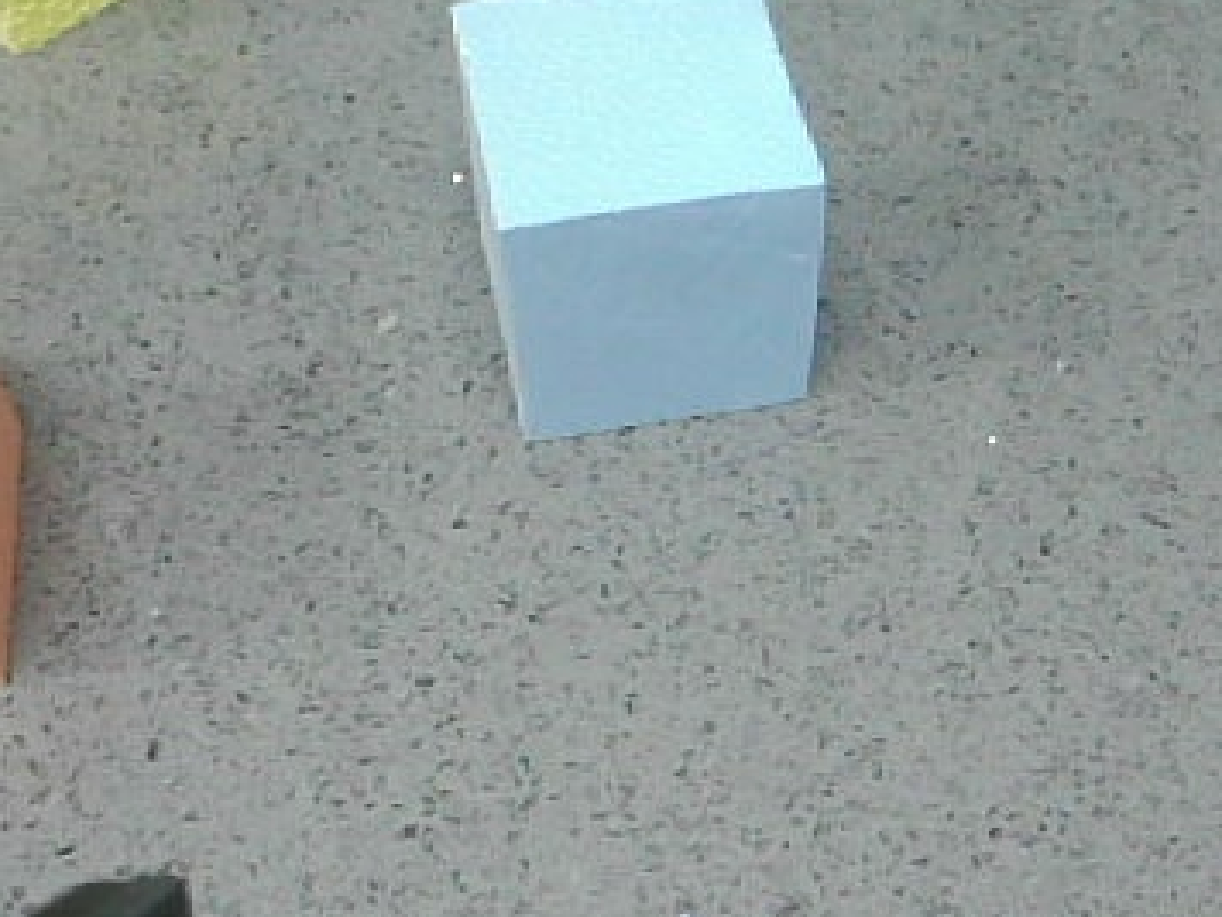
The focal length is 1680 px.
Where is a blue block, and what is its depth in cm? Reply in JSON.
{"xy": [640, 204], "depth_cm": 29.5}
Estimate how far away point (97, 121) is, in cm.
38.0
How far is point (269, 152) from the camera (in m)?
0.379
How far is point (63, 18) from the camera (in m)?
0.392
